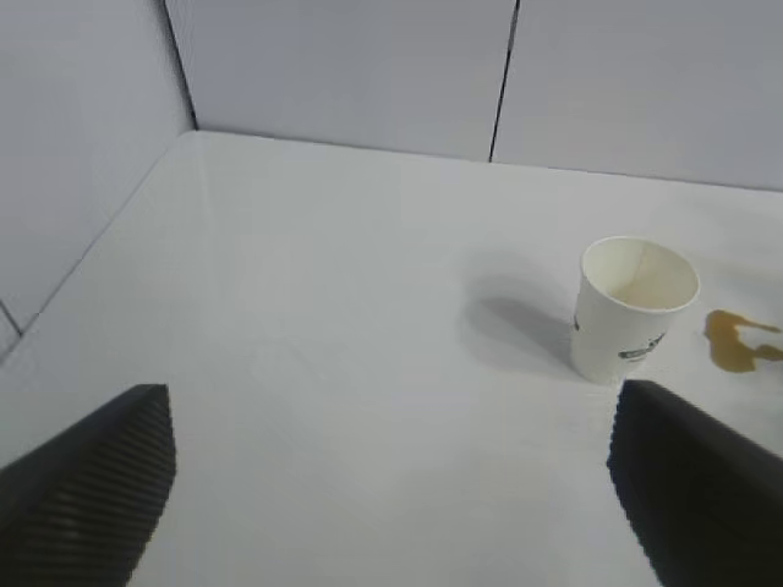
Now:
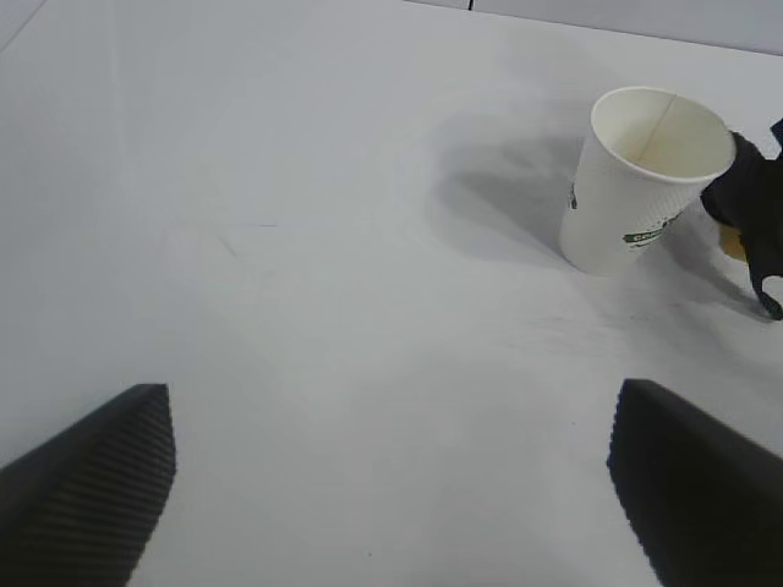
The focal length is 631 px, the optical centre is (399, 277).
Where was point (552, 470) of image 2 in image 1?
[562, 549]
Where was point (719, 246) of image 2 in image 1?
[708, 361]
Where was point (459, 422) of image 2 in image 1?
[485, 507]
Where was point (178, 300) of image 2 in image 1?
[260, 404]
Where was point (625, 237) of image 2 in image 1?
[620, 354]
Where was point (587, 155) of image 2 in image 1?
[582, 290]
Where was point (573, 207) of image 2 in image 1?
[576, 329]
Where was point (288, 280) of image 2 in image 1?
[346, 388]
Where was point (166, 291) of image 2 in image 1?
[251, 397]
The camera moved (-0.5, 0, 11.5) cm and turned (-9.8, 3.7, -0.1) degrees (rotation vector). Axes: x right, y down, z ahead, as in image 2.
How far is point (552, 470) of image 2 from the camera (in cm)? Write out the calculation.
Same point in image 1: (562, 549)
Lens distortion: small
Corrected for the turn = (562, 549) rotated by (9.8, -3.7, 0.1) degrees = (511, 426)
Parallax in y = 426 - 470 = -44 px
Pixels from centre = 426 - 277 = 149 px
Depth = (focal length × move down - pixels from centre × move ahead) / parallax = (631 × 0 - 149 × 11.5) / (-44) = (0 - 1713.5) / (-44) = -1713.5 / (-44) = 38.9 cm
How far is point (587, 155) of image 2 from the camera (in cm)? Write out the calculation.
Same point in image 1: (582, 290)
Lens distortion: small
Corrected for the turn = (582, 290) rotated by (9.8, -3.7, 0.1) degrees = (540, 182)
Parallax in x = 540 - 587 = -47 px
Pixels from centre = 540 - 399 = 141 px
Depth = (focal length × move right - pixels from centre × move ahead) / parallax = (631 × (-0.5) - 141 × 11.5) / (-47) = (-315.5 - 1621.5) / (-47) = -1937 / (-47) = 41.2 cm
